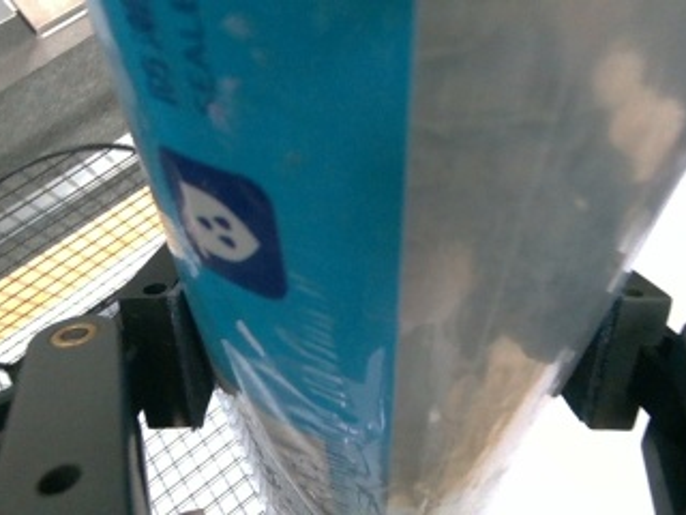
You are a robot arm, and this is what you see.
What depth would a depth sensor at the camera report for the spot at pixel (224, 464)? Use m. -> In camera coordinates, the spot at pixel (224, 464) has a depth of 0.326 meters.
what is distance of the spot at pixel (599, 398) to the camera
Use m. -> From the viewpoint of this photo, the spot at pixel (599, 398) is 0.082 meters away.
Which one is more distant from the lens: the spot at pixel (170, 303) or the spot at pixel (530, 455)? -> Comparing the spot at pixel (170, 303) with the spot at pixel (530, 455), the object at greater depth is the spot at pixel (530, 455).
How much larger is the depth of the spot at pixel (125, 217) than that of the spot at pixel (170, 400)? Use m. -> With the spot at pixel (170, 400) set to zero depth, the spot at pixel (125, 217) sits at 0.324 meters.
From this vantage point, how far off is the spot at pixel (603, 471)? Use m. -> By my estimate, the spot at pixel (603, 471) is 0.315 meters from the camera.
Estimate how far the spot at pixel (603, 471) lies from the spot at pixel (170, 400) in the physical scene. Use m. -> The spot at pixel (603, 471) lies at a distance from the spot at pixel (170, 400) of about 0.335 meters.
